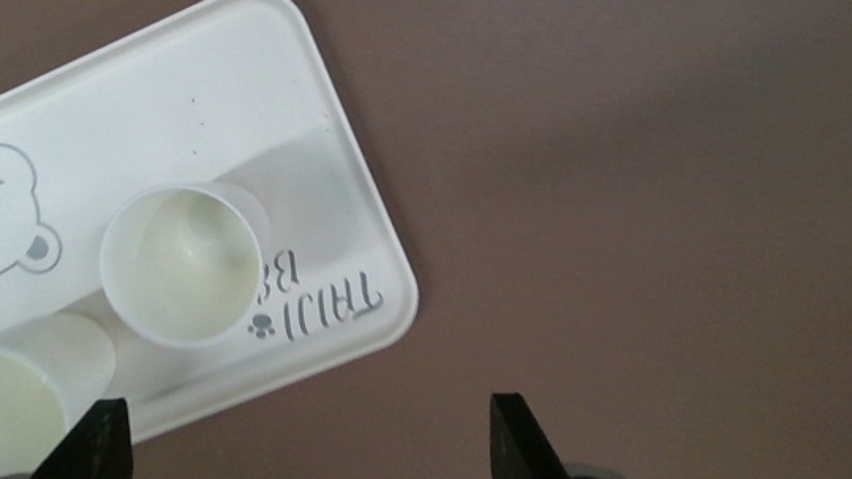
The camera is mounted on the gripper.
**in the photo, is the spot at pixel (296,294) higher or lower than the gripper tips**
higher

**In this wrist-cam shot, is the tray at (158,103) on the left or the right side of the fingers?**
left

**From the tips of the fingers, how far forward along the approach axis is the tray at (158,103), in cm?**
20.3 cm

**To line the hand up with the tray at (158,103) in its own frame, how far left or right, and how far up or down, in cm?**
9.9 cm left / 8.4 cm up

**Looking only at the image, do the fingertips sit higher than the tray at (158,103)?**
no

